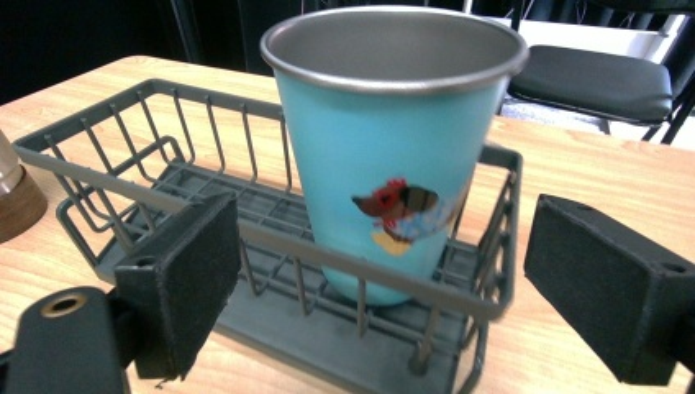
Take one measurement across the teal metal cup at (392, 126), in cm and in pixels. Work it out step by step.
Physical size: about 7.0 cm
Endpoints: (276, 76), (474, 162)
Size in pixels = sqrt((474 - 276)^2 + (162 - 76)^2) = 216 px
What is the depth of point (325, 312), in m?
0.192
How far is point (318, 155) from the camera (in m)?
0.114
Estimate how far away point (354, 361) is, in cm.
17.8
